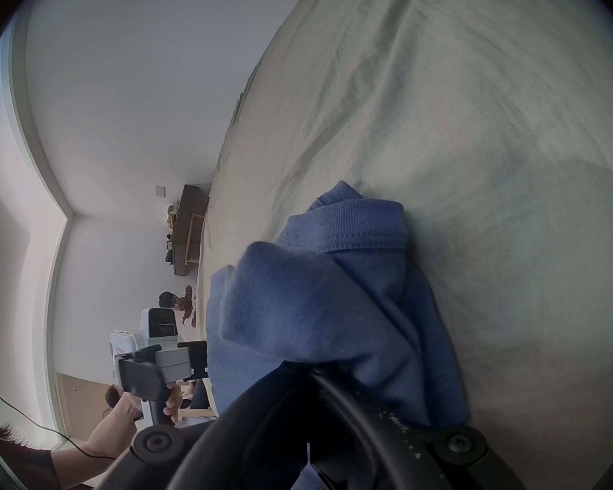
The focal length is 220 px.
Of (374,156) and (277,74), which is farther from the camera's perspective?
(277,74)

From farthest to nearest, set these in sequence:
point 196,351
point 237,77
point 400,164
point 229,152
point 237,77 → point 229,152 → point 196,351 → point 400,164

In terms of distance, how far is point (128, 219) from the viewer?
2098mm

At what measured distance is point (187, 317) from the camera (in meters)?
2.03

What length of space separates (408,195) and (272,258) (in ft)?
0.20

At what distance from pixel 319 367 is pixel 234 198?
0.41 meters

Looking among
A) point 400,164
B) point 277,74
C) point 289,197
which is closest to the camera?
point 400,164

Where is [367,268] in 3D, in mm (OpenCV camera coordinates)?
(23, 9, 81)

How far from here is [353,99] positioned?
0.398 feet

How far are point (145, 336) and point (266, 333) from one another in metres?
0.24

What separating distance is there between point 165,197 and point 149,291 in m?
1.10

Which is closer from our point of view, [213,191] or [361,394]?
[361,394]

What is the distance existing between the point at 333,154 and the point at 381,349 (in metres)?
0.12

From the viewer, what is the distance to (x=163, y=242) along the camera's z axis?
2309mm

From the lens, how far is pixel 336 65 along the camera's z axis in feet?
0.49

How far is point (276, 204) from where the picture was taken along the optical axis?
21.0 centimetres

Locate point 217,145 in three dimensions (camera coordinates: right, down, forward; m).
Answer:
(-0.664, -0.752, 1.443)

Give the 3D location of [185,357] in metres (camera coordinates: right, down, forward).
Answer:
(-0.144, 0.130, 0.208)

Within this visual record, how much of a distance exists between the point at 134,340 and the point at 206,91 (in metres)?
1.40

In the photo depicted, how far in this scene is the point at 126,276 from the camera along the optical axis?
6.458 ft

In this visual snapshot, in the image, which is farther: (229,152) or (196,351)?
(229,152)

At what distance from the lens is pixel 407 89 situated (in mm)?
83

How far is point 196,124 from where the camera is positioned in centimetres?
123.1
